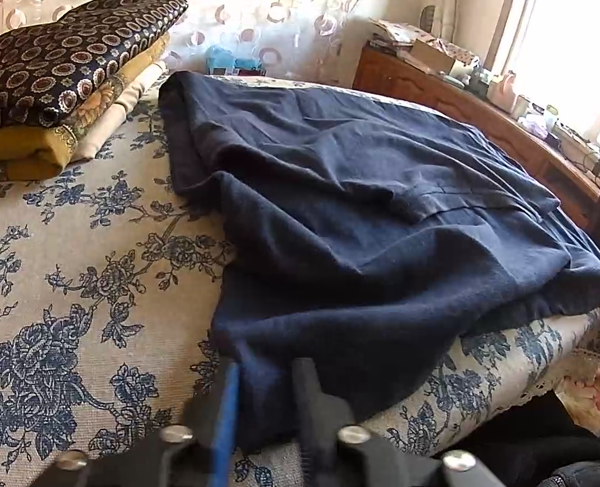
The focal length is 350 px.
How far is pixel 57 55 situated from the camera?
164mm

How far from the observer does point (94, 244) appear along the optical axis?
150 millimetres

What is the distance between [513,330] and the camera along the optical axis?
0.564ft

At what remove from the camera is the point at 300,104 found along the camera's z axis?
1.081 feet

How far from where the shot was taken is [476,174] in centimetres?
29.9

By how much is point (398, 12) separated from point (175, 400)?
8.540 ft

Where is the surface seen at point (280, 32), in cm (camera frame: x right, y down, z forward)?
(-8.7, -129.9, 183.4)

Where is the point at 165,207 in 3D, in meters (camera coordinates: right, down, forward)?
(-0.075, -0.022, 0.183)

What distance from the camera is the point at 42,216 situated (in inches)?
6.12

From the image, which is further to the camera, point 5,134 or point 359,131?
point 359,131

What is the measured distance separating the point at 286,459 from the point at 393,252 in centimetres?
11.0

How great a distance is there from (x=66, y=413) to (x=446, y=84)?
1.900 meters

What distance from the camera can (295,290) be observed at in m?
0.150

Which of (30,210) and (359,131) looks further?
(359,131)

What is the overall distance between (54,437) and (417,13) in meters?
2.730

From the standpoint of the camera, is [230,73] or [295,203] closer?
[295,203]

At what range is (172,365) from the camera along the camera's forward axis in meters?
0.116

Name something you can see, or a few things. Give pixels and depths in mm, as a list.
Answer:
- blue-flowered cover (50, 312): 115 mm
- navy shirt (364, 223): 203 mm
